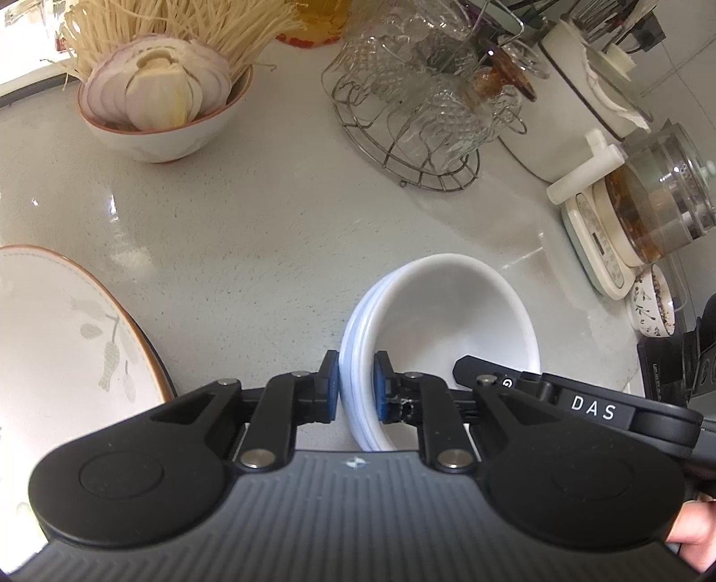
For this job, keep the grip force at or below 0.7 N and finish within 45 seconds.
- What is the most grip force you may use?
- 0.7 N
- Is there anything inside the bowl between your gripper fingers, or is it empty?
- It looks empty
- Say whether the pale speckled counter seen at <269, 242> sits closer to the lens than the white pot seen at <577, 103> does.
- yes
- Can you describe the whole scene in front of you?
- You are looking down at a pale kitchen counter with your black gripper at the rim of a white bowl. A large plate or dish with a brown rim and a leafy pattern is on the left, and a bowl holding garlic and thin, pale noodle-like strands is at the top left. Clear glassware sits on a wire rack at the top, with a glass jug and other white kitchenware to the right.
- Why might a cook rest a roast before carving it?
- To help it keep its juices
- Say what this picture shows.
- A black gripper has its fingers on either side of the rim of a white bowl on a pale kitchen counter.
